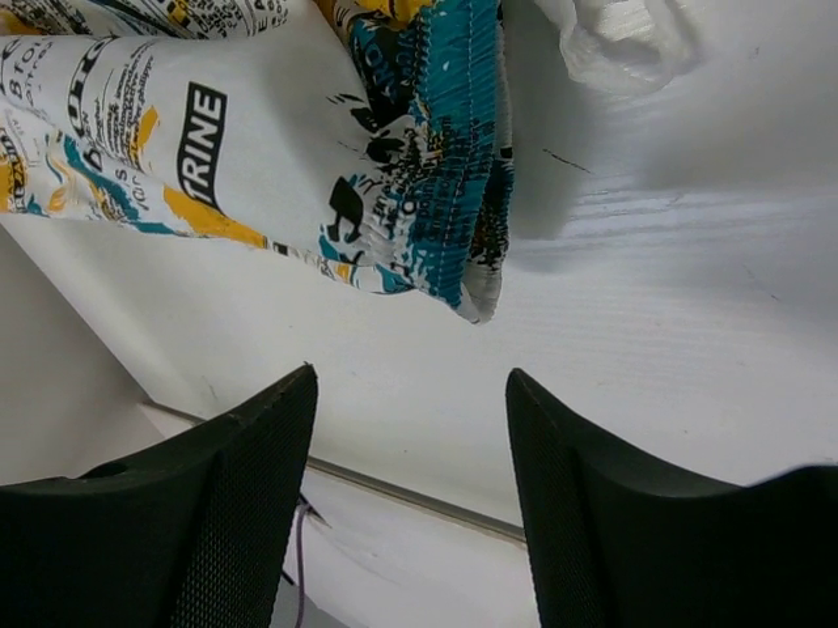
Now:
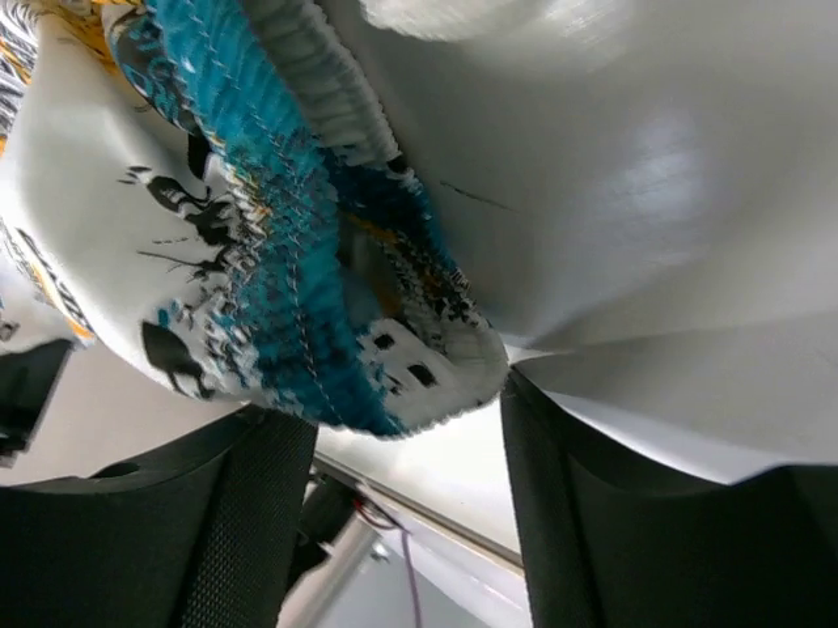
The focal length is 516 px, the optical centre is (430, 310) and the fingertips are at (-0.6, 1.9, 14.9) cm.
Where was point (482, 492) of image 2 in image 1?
[436, 427]
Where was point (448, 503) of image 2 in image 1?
[385, 455]
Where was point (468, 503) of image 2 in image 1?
[413, 449]
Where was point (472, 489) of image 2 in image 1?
[424, 426]
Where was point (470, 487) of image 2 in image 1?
[425, 427]
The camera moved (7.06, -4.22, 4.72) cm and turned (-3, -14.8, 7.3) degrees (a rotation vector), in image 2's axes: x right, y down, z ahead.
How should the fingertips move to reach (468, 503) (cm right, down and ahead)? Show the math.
Same point in image 1: (413, 449)
Lens distortion: small
Corrected for the turn = (413, 449) rotated by (3, 14.8, -7.3) degrees = (564, 416)
Shift in x = 564 − 468 = 96 px
Pixels from centre = 564 − 430 = 134 px
Depth = (focal length × move right − pixels from centre × move ahead) ÷ shift = (516 × 7.06 − 134 × 4.72) ÷ 96 = (3642.96 − 632.48) ÷ 96 = 3010.48 ÷ 96 = 31.4 cm
Right of the camera = (x − centre x) × depth ÷ focal length = (468 − 430) × 31.4 ÷ 516 = 2.3 cm
Down from the camera = (y − centre y) × depth ÷ focal length = (503 − 310) × 31.4 ÷ 516 = 11.7 cm
From the fingertips = (right, down, depth) − fingertips = (2.3, 11.7, 31.4) − (-0.6, 1.9, 14.9) = (2.9, 9.8, 16.5) cm
If I closed now, would that point be between the fingertips? no
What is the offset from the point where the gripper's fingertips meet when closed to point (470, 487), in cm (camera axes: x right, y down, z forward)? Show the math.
Same point in image 1: (425, 427)
Lens distortion: small
Corrected for the turn = (425, 427) rotated by (3, 14.8, -7.3) degrees = (574, 393)
Shift in x = 574 − 470 = 104 px
Pixels from centre = 574 − 430 = 144 px
Depth = (focal length × move right − pixels from centre × move ahead) ÷ shift = (516 × 7.06 − 144 × 4.72) ÷ 104 = (3642.96 − 679.68) ÷ 104 = 2963.28 ÷ 104 = 28.5 cm
Right of the camera = (x − centre x) × depth ÷ focal length = (470 − 430) × 28.5 ÷ 516 = 2.2 cm
Down from the camera = (y − centre y) × depth ÷ focal length = (487 − 310) × 28.5 ÷ 516 = 9.8 cm
From the fingertips = (right, down, depth) − fingertips = (2.2, 9.8, 28.5) − (-0.6, 1.9, 14.9) = (2.8, 7.9, 13.6) cm
If I closed now, would that point be between the fingertips? no
